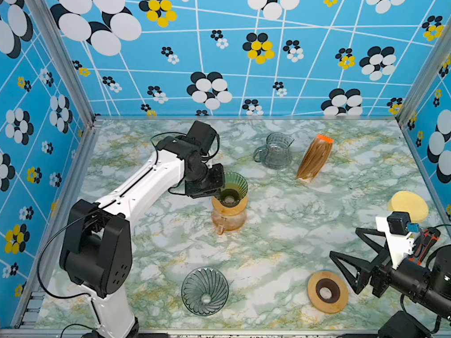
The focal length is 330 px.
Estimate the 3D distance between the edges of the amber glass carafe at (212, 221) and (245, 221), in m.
0.098
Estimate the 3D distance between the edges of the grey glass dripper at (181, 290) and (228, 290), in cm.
11.1
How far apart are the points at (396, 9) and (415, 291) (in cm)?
78.0
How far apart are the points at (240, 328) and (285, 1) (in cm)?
87.7
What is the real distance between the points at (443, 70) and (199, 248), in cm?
94.1
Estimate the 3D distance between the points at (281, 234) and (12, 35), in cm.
89.3
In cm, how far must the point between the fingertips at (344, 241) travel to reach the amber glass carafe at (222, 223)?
39.8
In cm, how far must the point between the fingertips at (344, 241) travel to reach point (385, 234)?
11.0
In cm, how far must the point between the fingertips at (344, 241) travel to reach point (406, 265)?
11.8
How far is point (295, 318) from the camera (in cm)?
80.0
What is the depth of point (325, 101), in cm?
122.4
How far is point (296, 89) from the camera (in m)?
1.171
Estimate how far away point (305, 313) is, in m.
0.806
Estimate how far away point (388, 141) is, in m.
1.161
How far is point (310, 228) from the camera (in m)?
0.951
